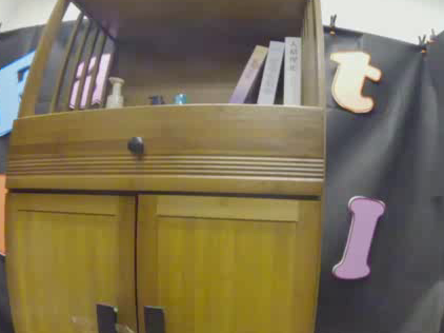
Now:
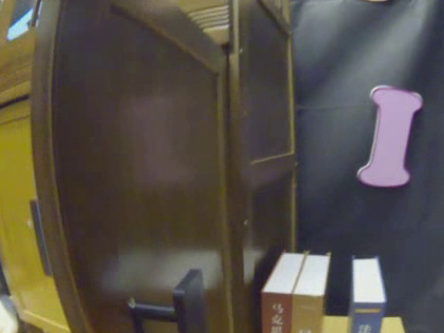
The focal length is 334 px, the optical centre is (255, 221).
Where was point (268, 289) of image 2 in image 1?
out of view
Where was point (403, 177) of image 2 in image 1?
[365, 271]
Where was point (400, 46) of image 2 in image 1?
[373, 158]
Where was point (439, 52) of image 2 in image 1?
[401, 161]
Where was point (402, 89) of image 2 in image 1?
[372, 198]
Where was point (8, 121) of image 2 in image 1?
[54, 209]
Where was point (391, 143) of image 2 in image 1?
[359, 244]
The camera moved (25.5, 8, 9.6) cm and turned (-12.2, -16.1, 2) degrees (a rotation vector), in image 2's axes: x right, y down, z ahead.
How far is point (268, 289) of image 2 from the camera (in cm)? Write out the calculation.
In image 1: out of view, so can't triangulate
Depth by eye: about 43.4 cm
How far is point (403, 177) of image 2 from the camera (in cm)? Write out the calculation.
In image 1: (365, 271)
Lens distortion: too large to triangulate
Depth by eye: about 83.9 cm
